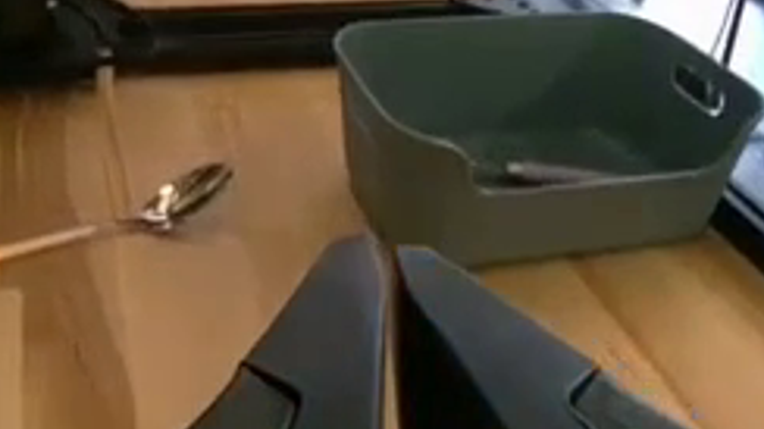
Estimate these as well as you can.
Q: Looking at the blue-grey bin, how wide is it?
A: 211 millimetres
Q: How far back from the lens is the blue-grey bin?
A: 603 millimetres
